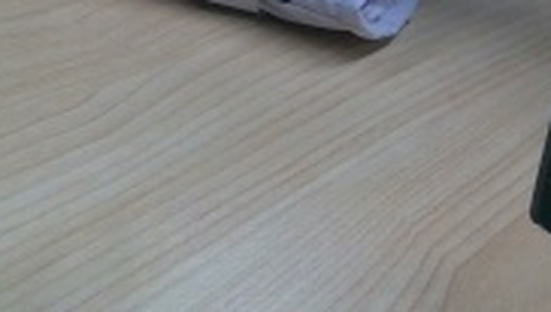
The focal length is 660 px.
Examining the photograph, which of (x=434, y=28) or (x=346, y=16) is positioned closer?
(x=346, y=16)

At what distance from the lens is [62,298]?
0.156 metres

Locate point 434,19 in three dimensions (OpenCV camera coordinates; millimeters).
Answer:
(65, -57, 284)

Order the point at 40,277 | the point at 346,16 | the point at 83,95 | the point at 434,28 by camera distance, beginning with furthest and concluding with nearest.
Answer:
the point at 434,28 → the point at 346,16 → the point at 83,95 → the point at 40,277

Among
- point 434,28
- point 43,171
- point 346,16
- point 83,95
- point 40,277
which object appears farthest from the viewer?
point 434,28

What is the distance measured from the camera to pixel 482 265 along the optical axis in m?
0.181

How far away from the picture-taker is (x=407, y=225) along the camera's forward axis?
0.623 ft

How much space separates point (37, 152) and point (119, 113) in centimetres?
3.2

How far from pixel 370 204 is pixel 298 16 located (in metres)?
0.092

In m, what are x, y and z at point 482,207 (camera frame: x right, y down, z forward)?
(0.056, 0.013, 0.198)

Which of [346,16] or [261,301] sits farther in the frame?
[346,16]

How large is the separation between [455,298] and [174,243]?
0.229ft

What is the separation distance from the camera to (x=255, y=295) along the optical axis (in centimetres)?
16.5

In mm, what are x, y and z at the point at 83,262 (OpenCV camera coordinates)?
(-49, 27, 165)

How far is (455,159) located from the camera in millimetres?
214

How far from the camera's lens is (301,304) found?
0.165m

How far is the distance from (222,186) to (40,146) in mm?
58

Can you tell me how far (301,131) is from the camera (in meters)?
0.216

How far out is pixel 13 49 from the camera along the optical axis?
0.237 m

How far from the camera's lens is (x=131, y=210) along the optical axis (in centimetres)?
18.1

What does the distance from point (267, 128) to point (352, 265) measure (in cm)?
5.8

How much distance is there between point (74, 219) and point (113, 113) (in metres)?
0.049

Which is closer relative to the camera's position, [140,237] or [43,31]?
[140,237]
